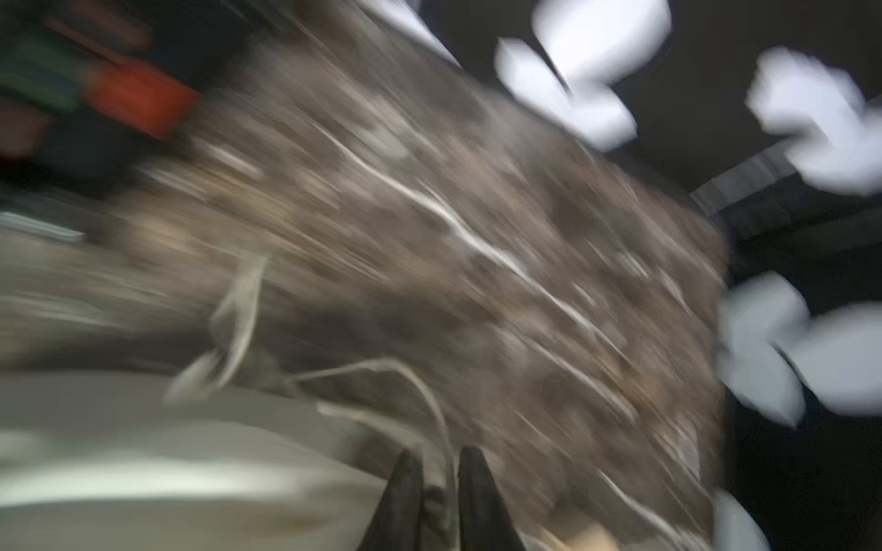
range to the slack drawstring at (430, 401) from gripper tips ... 12.6 cm
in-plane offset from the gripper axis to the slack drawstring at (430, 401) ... 0.6 cm to the left / 7.9 cm down
